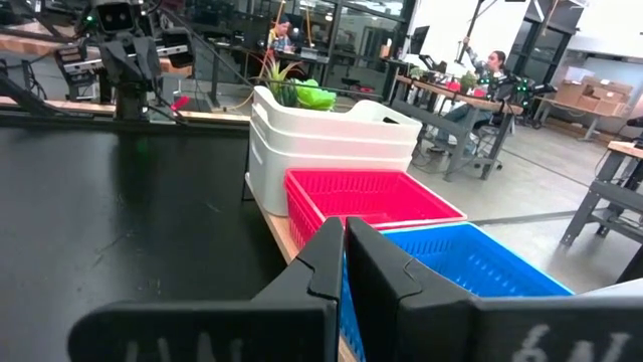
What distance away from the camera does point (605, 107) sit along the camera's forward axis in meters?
4.395

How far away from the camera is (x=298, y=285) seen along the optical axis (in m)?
0.064

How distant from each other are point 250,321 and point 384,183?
0.392 metres

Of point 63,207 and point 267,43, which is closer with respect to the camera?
point 63,207

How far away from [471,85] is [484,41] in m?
1.531

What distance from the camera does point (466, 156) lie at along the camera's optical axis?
3.607 m

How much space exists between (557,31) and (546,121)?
1.349 m

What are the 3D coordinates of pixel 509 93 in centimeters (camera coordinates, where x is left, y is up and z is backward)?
(-187.8, 86.2, -317.4)

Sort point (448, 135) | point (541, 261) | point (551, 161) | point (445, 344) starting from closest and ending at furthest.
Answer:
point (445, 344) → point (541, 261) → point (448, 135) → point (551, 161)

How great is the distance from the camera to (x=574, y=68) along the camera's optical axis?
4.561m

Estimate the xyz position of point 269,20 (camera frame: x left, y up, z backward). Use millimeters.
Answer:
(557, 1880, -3820)

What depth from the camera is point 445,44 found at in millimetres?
4135

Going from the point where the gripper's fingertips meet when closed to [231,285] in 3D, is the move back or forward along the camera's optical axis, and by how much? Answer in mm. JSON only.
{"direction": "forward", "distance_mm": 217}

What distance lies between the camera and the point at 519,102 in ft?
10.657

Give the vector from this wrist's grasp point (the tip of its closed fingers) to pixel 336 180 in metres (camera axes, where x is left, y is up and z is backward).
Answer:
(-0.012, 0.020, -0.283)

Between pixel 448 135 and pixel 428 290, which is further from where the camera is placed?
pixel 448 135

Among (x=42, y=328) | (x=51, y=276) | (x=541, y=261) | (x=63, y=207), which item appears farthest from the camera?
(x=541, y=261)

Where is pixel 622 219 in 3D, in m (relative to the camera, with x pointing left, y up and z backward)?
(-2.581, -0.323, -2.747)

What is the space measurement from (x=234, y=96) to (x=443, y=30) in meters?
2.835

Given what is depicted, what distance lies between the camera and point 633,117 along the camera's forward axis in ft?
14.001

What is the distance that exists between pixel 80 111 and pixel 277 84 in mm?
430

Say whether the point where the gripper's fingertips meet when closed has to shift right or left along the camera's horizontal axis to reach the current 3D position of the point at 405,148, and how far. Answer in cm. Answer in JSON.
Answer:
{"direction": "right", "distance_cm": 9.8}

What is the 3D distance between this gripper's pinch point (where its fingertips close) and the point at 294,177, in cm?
25.5

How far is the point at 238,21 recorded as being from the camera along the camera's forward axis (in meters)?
3.829

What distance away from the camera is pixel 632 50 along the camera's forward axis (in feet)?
13.649

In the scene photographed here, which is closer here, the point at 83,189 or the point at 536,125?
the point at 83,189

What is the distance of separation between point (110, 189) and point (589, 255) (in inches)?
120.30
